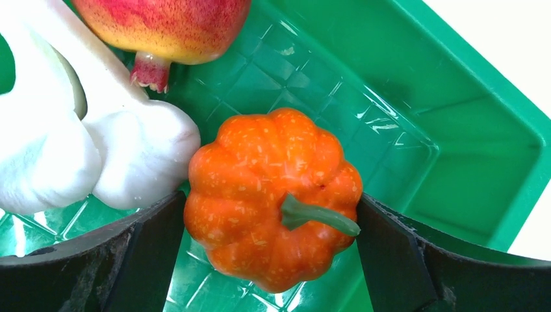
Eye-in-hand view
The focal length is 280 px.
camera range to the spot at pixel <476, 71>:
124 millimeters
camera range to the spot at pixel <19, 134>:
120 millimeters
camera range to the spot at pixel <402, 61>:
140 millimeters
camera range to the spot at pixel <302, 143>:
114 millimeters
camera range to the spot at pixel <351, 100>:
175 millimeters
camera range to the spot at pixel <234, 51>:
160 millimeters
